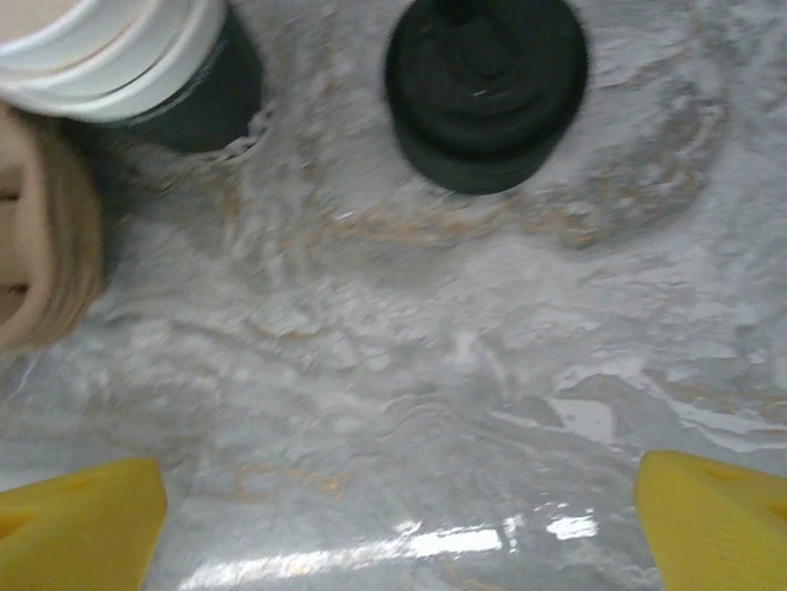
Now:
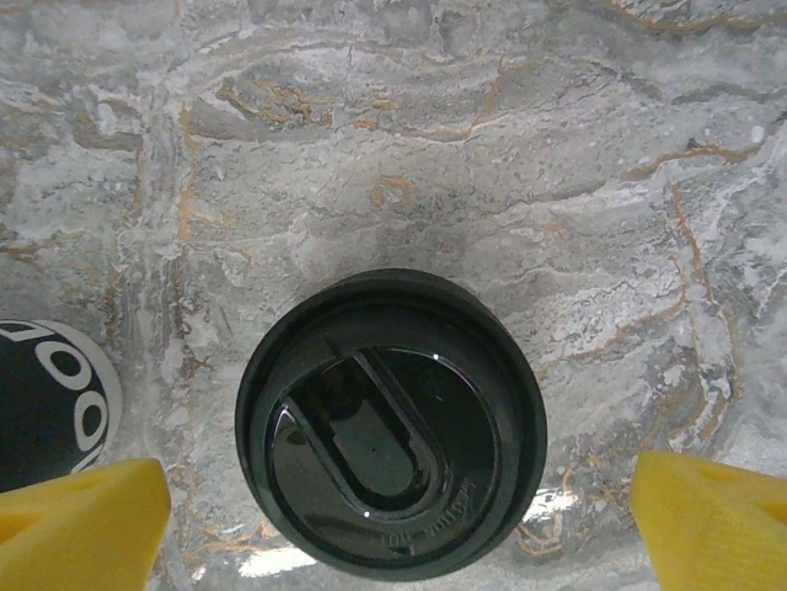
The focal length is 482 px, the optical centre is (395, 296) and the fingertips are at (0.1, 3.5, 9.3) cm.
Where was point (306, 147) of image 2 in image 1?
out of view
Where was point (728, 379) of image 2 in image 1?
[720, 107]
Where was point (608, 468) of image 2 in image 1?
[633, 172]
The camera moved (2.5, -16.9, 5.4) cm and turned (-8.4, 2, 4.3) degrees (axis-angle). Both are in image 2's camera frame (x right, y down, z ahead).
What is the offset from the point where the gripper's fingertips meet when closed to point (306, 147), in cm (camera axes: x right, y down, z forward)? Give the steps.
Match in image 1: out of view, so can't triangulate
Depth ≈ 16.8 cm
Right of the camera = (x - centre x) × depth / focal length = (306 - 395) × 16.8 / 482 = -3.1 cm
Down from the camera = (y - centre y) × depth / focal length = (147 - 296) × 16.8 / 482 = -5.2 cm
From the fingertips = (right, down, depth) - fingertips = (-3.1, -5.2, 16.8) - (0.1, 3.5, 9.3) = (-3.2, -8.7, 7.5) cm
Between the fingers? no
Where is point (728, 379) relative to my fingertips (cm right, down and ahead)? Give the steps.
Match in image 1: (720, 107)
Lens distortion: small
Without the rotation = (720, 107) rotated by (8.4, -2, -4.3) degrees = (701, 0)
Parallax in y = 0 - 379 = -379 px
Pixels from centre = 0 - 296 = -296 px
Depth = (focal length × move down - pixels from centre × move ahead) / parallax = (482 × (-16.9) - (-296) × 5.4) / (-379) = (-8145.8 - (-1598.4)) / (-379) = -6547.4 / (-379) = 17.3 cm
Right of the camera = (x - centre x) × depth / focal length = (728 - 395) × 17.3 / 482 = 12.0 cm
Down from the camera = (y - centre y) × depth / focal length = (379 - 296) × 17.3 / 482 = 3.0 cm
From the fingertips = (right, down, depth) - fingertips = (12.0, 3.0, 17.3) - (0.1, 3.5, 9.3) = (11.9, -0.5, 8.0) cm
Between the fingers? no
